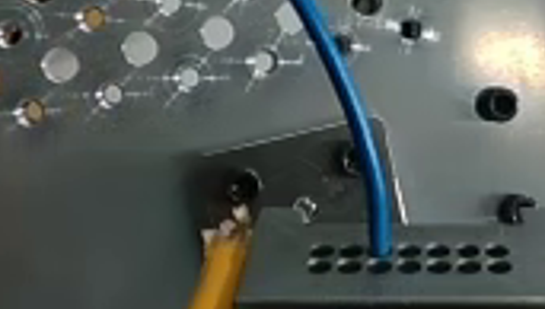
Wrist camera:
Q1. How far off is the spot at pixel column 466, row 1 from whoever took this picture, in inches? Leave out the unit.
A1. 10.0

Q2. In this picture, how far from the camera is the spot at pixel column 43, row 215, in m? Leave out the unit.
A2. 0.254

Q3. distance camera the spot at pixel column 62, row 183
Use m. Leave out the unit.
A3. 0.254

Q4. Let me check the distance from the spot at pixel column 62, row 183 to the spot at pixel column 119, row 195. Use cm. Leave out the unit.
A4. 1.4

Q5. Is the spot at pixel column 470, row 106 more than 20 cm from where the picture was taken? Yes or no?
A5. yes

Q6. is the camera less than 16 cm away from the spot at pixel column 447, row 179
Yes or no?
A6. no

